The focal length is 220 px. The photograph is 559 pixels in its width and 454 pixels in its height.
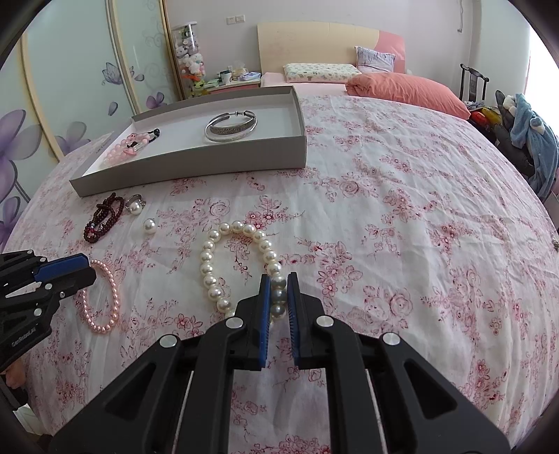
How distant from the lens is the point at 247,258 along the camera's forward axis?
14.2 cm

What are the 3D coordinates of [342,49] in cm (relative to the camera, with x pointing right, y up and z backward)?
(60.4, 168.7, -146.6)

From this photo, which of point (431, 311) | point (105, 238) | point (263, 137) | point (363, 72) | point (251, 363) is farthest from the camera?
point (363, 72)

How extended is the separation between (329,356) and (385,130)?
0.293 metres

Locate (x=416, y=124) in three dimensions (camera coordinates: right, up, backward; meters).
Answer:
(0.233, 0.173, -0.281)

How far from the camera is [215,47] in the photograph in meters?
1.490

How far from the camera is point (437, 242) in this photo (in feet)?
0.449

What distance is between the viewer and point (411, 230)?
14.6 centimetres

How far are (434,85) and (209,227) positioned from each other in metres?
1.427

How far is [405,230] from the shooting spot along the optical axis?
0.482ft

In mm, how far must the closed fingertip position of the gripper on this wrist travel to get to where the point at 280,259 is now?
19

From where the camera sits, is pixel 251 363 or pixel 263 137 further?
pixel 263 137

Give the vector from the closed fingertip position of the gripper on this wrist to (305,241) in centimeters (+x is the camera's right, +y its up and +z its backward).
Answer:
(1.7, 2.6, -1.9)

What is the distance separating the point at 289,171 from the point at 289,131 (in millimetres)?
85

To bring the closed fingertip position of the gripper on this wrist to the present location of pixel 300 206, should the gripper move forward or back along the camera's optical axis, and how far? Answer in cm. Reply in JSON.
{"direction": "forward", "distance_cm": 4.1}

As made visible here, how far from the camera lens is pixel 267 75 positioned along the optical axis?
160.0 centimetres

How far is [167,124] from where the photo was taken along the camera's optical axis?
12.68 inches

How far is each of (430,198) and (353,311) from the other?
0.137 meters

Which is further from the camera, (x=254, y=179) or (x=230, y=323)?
(x=254, y=179)

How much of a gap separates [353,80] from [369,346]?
1453 millimetres

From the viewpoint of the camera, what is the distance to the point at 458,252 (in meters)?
0.128

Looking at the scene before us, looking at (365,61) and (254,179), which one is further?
(365,61)

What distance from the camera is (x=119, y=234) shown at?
0.540 ft

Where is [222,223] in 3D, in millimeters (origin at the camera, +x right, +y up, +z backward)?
(-43, 2, -160)

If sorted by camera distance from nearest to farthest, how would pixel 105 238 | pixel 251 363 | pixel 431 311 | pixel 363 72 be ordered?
pixel 251 363 < pixel 431 311 < pixel 105 238 < pixel 363 72

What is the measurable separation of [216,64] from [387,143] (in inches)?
86.20

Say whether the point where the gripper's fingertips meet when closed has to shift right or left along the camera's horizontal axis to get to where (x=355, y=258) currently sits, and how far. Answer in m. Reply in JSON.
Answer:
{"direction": "right", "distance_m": 0.050}
